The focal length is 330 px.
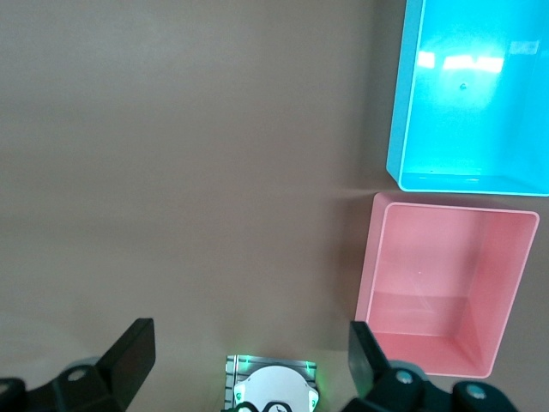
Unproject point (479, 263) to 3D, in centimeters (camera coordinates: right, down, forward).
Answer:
(39.3, 11.0, 64.0)

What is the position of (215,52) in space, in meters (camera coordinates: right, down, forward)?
(-0.101, -0.256, 0.546)

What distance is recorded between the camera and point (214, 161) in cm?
59.9

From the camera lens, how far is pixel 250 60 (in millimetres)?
549

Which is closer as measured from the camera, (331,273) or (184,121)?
(184,121)

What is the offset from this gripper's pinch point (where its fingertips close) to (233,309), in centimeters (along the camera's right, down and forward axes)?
(-7.8, 15.1, 52.2)

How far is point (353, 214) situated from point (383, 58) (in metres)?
0.270

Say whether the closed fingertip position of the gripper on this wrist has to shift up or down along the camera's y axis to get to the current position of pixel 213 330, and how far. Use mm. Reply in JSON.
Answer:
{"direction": "down", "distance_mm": 201}

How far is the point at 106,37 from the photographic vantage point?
543 mm

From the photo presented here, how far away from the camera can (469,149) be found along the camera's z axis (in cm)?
58.4

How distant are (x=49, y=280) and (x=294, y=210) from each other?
52.4cm

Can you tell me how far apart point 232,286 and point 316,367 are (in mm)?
265

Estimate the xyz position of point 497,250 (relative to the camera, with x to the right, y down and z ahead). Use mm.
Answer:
(399, 77, 594)

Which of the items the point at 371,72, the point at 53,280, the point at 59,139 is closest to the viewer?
the point at 371,72

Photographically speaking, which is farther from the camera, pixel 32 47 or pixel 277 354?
pixel 277 354

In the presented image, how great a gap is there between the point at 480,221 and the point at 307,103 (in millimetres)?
390

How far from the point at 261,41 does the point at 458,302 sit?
0.622 m

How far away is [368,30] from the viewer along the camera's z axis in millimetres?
532

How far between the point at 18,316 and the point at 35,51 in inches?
21.21

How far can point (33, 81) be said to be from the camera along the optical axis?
56.5cm

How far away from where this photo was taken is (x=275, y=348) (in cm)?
71.2

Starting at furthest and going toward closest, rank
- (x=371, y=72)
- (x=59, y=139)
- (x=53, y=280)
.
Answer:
(x=53, y=280), (x=59, y=139), (x=371, y=72)

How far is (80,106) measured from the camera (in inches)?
22.67

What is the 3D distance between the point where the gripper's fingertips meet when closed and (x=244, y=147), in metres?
0.459

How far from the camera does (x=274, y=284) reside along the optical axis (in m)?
0.667

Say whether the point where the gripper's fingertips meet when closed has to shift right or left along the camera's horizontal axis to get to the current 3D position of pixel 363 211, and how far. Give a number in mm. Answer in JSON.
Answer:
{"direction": "right", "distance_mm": 172}
